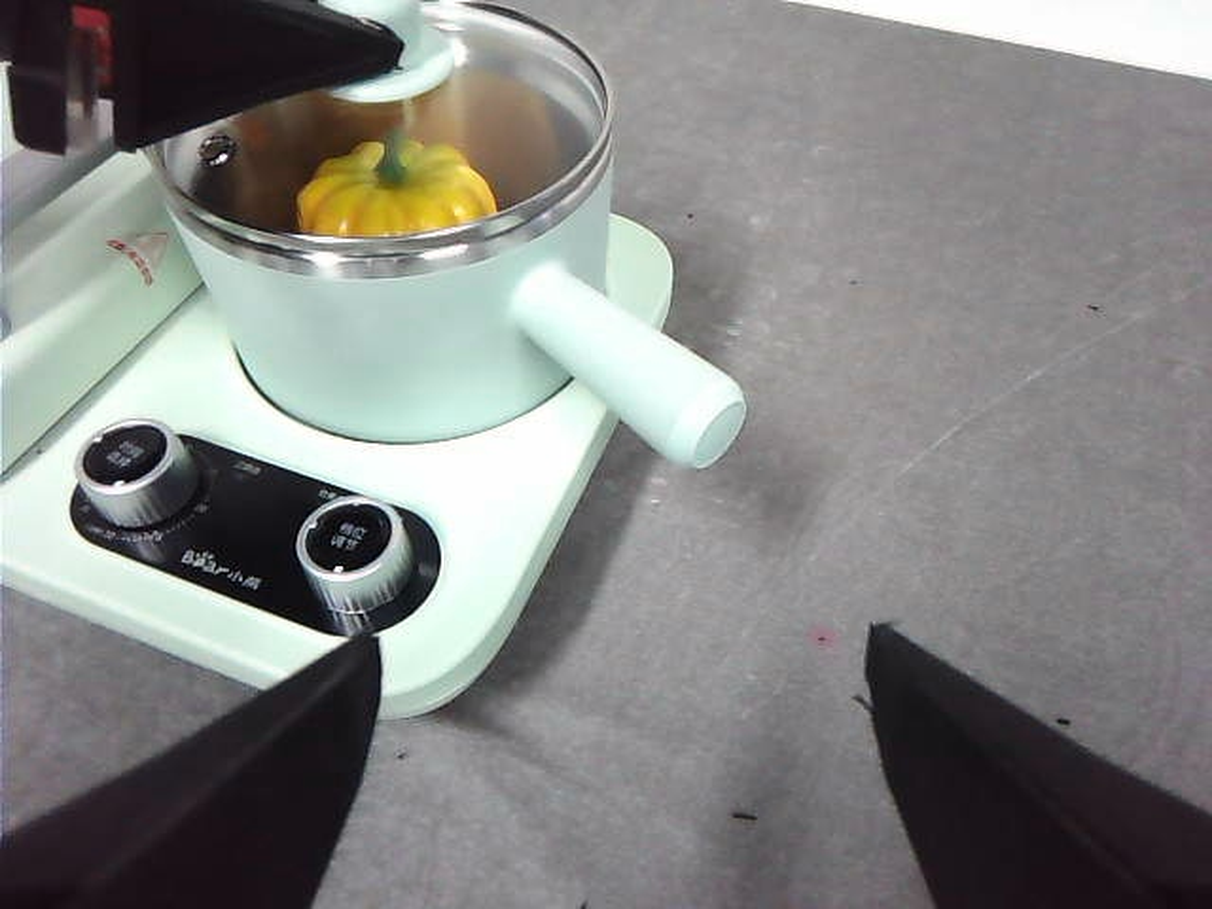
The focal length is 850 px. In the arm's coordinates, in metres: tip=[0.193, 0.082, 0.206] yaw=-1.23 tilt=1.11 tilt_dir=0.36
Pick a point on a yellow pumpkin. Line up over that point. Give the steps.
Yellow pumpkin: pixel (394, 190)
Where the gripper would land: below the image
Offset right in the image ≈ -0.091 m
Offset up in the image ≈ 0.239 m
Image right, in the arm's axes = (cos(yaw), sin(yaw)) = (cos(-1.23), sin(-1.23)) = (0.334, -0.942)
Image up, in the arm's axes = (-sin(yaw), cos(yaw)) = (0.942, 0.334)
Move = offset right × image right + offset up × image up = -0.091 × (0.334, -0.942) + 0.239 × (0.942, 0.334) = (0.195, 0.166) m
New position = tip + move = (0.193, 0.082) + (0.195, 0.166) = (0.388, 0.248) m
Length of the move = √(0.195² + 0.166²) = 0.256 m
Already lined up (within 0.02 m)? 0.256 ≥ 0.02, so no
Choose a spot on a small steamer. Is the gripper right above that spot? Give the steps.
Small steamer: pixel (419, 322)
Where the gripper would land: below the image
Offset right in the image ≈ -0.068 m
Offset up in the image ≈ 0.156 m
Image right, in the arm's axes = (cos(yaw), sin(yaw)) = (cos(-1.23), sin(-1.23)) = (0.334, -0.942)
Image up, in the arm's axes = (-sin(yaw), cos(yaw)) = (0.942, 0.334)
Move = offset right × image right + offset up × image up = -0.068 × (0.334, -0.942) + 0.156 × (0.942, 0.334) = (0.124, 0.116) m
New position = tip + move = (0.193, 0.082) + (0.124, 0.116) = (0.317, 0.198) m
Length of the move = √(0.124² + 0.116²) = 0.170 m
Lined up (within 0.02 m)? 0.170 ≥ 0.02, so no
